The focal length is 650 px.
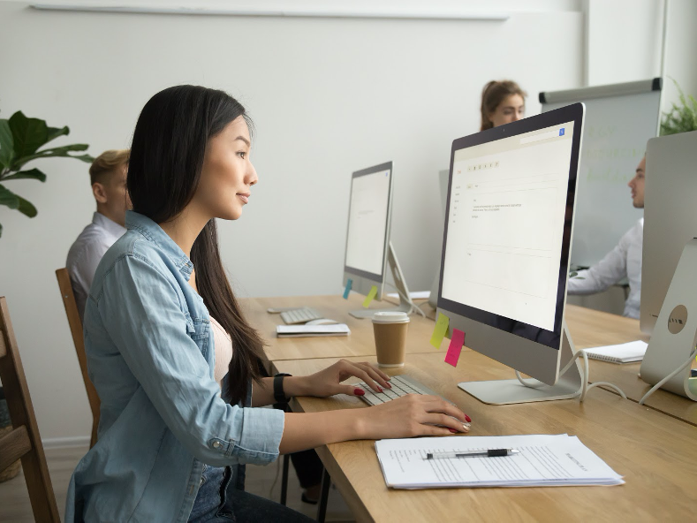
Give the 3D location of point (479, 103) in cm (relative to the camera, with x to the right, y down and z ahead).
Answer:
(77, -93, 382)

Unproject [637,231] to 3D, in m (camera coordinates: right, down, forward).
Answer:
(1.20, -0.13, 2.71)

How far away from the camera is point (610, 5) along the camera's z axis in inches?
150

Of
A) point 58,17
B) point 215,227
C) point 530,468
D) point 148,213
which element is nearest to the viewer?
point 530,468

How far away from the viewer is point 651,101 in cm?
335

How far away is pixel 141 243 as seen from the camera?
1.04 m

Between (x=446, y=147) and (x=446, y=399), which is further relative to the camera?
(x=446, y=147)

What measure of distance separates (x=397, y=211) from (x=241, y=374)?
8.33 feet

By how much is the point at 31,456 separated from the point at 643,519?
3.24 feet

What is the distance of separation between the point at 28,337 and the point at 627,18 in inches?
151

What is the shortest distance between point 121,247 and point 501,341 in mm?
691

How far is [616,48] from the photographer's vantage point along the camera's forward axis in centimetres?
385

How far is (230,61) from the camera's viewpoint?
3.56 meters

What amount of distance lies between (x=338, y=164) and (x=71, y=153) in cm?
143

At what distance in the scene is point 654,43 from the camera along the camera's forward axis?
12.7ft

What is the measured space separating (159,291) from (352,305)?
1788 mm

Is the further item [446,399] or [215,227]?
[215,227]

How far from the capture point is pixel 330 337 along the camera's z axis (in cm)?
198

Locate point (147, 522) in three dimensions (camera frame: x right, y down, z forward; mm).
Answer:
(-302, 391, 967)

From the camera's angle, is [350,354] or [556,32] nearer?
[350,354]

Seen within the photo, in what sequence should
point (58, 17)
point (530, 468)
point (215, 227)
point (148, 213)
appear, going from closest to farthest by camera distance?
1. point (530, 468)
2. point (148, 213)
3. point (215, 227)
4. point (58, 17)

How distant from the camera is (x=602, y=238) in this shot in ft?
11.6

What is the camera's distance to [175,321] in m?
0.97
